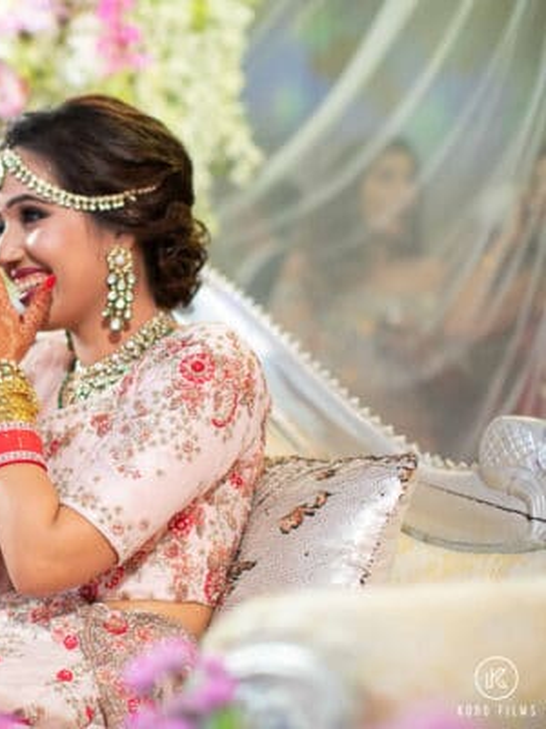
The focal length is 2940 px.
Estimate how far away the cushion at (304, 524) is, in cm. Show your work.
Endpoints: (215, 612), (415, 457)
Physical size ≈ 24.4 cm
Size in the image = √((415 − 215)² + (612 − 457)²) = 253 px
Depth = focal length × physical size ÷ size in the image = 2940 × 24.4 ÷ 253 = 283.5 cm
